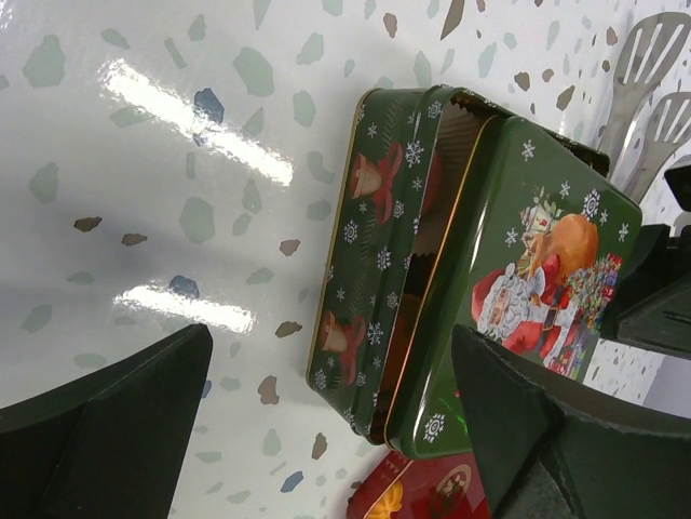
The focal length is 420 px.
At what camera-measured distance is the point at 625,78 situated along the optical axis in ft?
1.103

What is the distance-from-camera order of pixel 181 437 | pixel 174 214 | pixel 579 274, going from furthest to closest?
pixel 579 274, pixel 174 214, pixel 181 437

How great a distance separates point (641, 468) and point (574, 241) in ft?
0.666

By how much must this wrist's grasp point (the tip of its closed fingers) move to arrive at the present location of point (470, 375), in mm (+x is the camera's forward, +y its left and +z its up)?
(-21, -44, -10)

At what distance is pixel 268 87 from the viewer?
17.7 centimetres

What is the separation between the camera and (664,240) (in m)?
0.329

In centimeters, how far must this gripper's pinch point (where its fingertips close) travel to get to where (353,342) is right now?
6.0

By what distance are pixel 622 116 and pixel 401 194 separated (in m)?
0.265

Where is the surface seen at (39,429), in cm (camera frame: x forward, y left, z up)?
(6.5, 4.9, -2.6)

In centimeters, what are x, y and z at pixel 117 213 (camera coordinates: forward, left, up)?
(15.7, 8.8, 1.8)

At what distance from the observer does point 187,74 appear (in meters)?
0.158

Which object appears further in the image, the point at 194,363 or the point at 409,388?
the point at 409,388

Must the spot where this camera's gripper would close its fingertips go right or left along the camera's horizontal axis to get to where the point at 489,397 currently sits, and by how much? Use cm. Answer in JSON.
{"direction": "right", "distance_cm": 4.4}

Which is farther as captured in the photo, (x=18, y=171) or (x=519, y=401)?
(x=18, y=171)

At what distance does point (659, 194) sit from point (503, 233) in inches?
16.36

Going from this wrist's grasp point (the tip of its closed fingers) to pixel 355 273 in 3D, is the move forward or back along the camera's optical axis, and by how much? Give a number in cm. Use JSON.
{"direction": "forward", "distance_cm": 5.7}

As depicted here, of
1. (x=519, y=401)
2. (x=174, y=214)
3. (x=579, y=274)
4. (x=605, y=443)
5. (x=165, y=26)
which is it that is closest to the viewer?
(x=605, y=443)

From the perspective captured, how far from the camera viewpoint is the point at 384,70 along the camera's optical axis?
0.210 metres

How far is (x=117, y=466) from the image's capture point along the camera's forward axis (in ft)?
0.283

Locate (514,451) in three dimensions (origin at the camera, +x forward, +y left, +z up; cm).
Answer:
(9.4, -3.7, -4.2)

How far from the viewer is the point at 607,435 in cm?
6.2

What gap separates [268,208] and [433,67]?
121mm

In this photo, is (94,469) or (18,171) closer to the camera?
(94,469)

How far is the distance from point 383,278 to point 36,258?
0.435 feet

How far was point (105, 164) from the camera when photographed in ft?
0.492

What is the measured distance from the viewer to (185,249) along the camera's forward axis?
176mm

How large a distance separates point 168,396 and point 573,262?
0.220 m
